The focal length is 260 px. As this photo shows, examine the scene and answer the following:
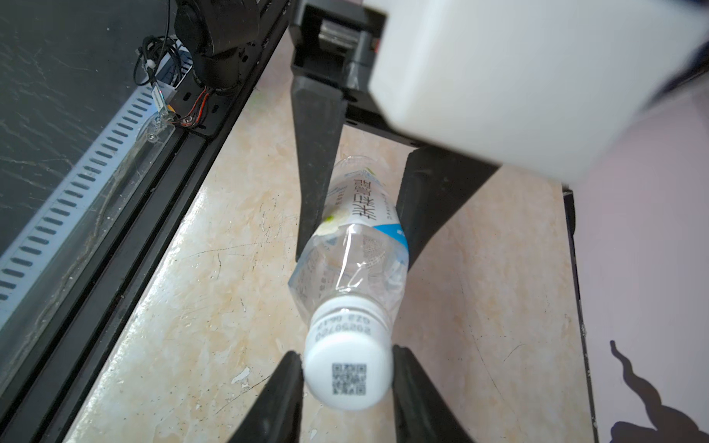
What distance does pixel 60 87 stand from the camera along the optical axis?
1.040 feet

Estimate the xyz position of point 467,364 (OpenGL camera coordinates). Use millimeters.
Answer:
(170, -201, -404)

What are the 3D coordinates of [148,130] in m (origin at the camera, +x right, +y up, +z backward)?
(-0.281, 0.115, -0.340)

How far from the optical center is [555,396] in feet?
1.450

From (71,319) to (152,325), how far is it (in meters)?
0.077

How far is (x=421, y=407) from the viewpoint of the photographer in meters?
0.068

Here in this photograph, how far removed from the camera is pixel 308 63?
107 mm

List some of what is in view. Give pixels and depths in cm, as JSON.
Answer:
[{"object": "white cap", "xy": [347, 373], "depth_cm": 8.4}]

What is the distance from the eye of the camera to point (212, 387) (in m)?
0.284

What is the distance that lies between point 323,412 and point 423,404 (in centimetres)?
30.5

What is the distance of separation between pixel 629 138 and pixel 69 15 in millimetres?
1054

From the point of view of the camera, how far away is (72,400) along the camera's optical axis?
244 millimetres

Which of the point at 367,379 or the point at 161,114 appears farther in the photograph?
the point at 161,114

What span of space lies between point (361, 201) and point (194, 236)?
0.286 meters

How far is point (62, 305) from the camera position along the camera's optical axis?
260mm

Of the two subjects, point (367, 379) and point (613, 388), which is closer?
point (367, 379)

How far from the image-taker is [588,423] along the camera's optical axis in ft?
1.473
